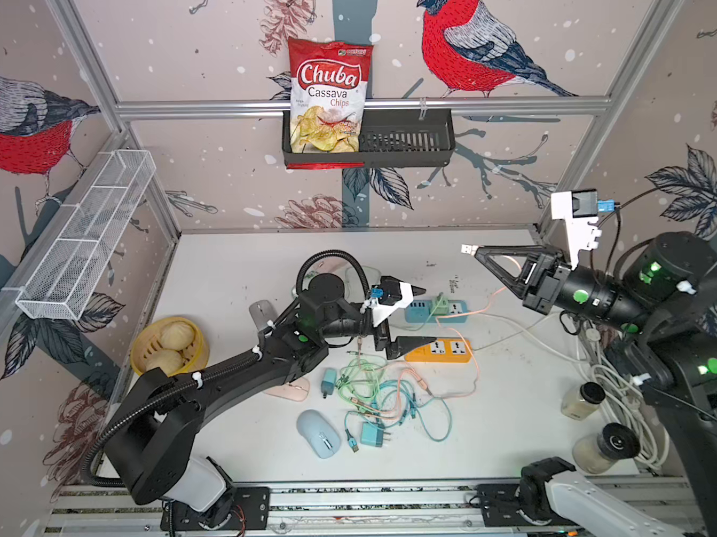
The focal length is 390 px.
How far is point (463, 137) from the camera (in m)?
1.042
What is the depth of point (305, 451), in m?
0.818
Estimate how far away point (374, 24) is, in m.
0.845
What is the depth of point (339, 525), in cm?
73.2
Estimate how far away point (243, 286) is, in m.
1.099
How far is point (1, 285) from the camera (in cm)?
64.4
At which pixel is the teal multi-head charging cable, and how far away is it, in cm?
(378, 412), 85.4 cm
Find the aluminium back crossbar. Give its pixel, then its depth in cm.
(365, 104), 89.1 cm
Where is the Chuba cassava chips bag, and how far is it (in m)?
(329, 81), 0.844 m
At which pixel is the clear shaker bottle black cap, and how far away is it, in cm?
(581, 403), 81.2 cm
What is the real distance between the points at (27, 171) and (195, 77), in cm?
40.8
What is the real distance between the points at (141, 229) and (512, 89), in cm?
105.4
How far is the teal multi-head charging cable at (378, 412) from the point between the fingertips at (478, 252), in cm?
49.4
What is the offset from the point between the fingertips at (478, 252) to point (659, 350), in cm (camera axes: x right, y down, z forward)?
14.2, 10.2, -11.8
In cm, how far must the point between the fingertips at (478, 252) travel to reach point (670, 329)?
21.2
